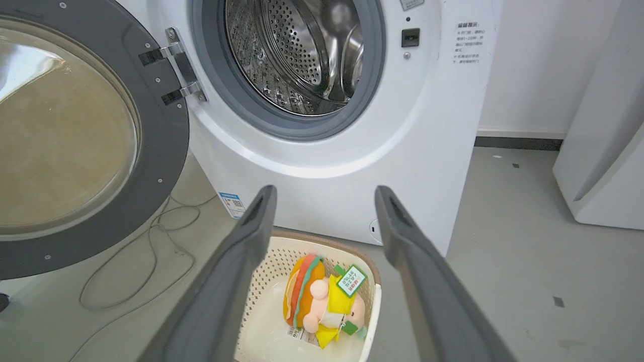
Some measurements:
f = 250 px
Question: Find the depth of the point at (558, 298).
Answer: Roughly 46 centimetres

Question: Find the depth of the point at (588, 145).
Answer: Roughly 53 centimetres

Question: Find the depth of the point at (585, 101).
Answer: Roughly 54 centimetres

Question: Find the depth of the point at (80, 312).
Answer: Roughly 63 centimetres

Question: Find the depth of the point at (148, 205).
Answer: Roughly 48 centimetres

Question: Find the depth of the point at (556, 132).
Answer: Roughly 74 centimetres

